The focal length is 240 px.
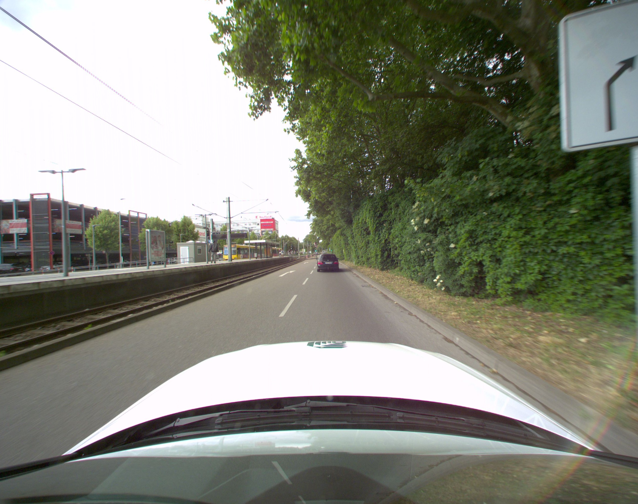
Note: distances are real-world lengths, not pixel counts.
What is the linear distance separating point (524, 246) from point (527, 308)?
130 cm

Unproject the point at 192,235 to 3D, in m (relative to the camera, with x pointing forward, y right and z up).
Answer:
(55.79, -30.56, 3.45)

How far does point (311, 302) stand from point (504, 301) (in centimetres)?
494

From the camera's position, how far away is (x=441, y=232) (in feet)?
23.2

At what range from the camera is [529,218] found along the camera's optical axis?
16.7ft

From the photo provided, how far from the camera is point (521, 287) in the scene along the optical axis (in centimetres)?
504

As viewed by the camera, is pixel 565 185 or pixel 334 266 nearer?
pixel 565 185

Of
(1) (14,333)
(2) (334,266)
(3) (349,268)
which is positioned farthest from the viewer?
(3) (349,268)

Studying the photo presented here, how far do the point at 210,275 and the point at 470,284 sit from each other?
16.4 meters

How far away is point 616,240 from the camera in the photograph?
4339 mm

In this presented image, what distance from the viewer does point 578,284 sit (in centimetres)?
461

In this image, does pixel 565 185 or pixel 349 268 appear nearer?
pixel 565 185

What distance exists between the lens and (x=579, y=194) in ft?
14.9

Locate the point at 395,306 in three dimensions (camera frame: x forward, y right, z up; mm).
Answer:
(6662, 2007, -1537)

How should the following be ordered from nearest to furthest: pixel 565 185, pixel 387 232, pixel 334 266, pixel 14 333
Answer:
1. pixel 565 185
2. pixel 14 333
3. pixel 387 232
4. pixel 334 266

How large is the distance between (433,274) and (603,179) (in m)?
4.50

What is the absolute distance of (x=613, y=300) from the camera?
4.10 m

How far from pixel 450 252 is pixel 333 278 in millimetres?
8316

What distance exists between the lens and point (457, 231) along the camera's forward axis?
6083 mm

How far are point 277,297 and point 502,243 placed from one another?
656cm

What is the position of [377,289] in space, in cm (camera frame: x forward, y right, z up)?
(963, 219, -155)

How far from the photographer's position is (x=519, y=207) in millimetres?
5303

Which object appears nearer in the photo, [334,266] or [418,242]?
[418,242]
